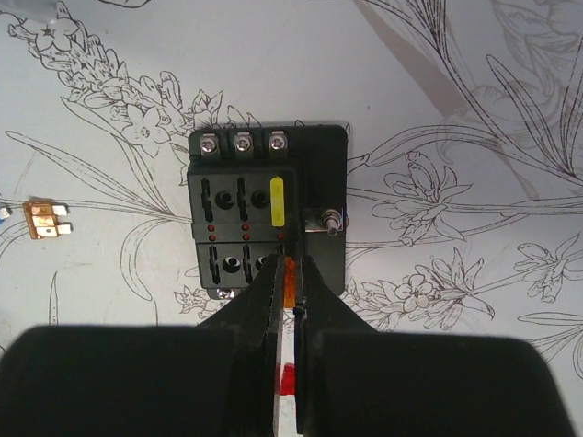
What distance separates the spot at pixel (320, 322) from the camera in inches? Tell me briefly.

The spot at pixel (320, 322) sits 3.1 in from the camera.

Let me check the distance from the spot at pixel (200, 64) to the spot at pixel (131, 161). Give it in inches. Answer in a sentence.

As the crow flies, the spot at pixel (200, 64) to the spot at pixel (131, 161) is 2.2 in.

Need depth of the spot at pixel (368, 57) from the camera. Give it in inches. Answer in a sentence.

The distance from the camera to the spot at pixel (368, 57) is 6.0 in.

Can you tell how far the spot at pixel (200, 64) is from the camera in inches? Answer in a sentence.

From where the picture was taken, the spot at pixel (200, 64) is about 6.1 in away.

